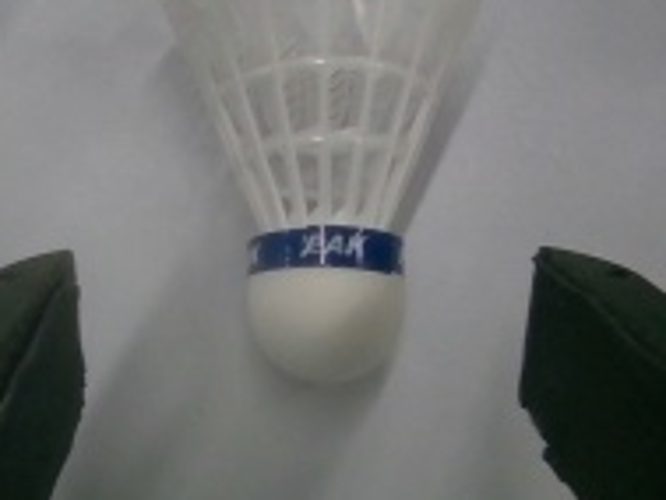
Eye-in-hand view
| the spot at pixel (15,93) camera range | 0.146 m. |
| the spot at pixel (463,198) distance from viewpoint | 0.162 m. |
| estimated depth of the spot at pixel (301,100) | 0.119 m. |
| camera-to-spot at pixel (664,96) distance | 0.193 m. |
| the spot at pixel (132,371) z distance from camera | 0.126 m. |
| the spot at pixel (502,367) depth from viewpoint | 0.146 m. |
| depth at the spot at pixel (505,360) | 0.147 m. |
